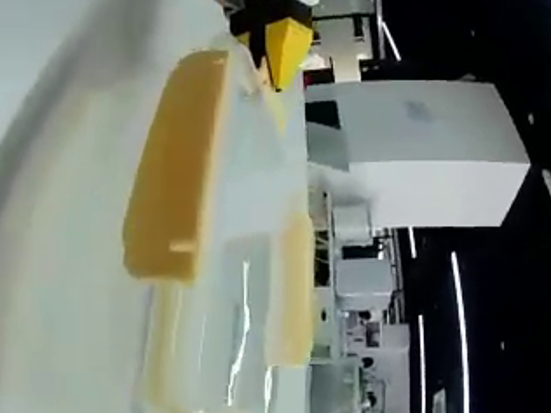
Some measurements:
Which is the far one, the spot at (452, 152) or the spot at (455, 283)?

When the spot at (452, 152) and the spot at (455, 283) are compared by camera distance, the farther is the spot at (455, 283).

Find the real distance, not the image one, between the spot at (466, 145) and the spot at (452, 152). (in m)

The 3D distance between the spot at (466, 145) and the spot at (452, 152) comes to 0.17 meters.

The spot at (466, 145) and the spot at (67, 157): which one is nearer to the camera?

Comparing how far the spot at (466, 145) and the spot at (67, 157) are from the camera, the nearer is the spot at (67, 157).

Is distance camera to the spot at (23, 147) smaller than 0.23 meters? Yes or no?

Yes.

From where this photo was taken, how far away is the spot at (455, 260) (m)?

The distance from the camera to the spot at (455, 260) is 5.05 meters.

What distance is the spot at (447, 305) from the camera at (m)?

Seen from the camera, the spot at (447, 305) lies at a depth of 5.49 meters.

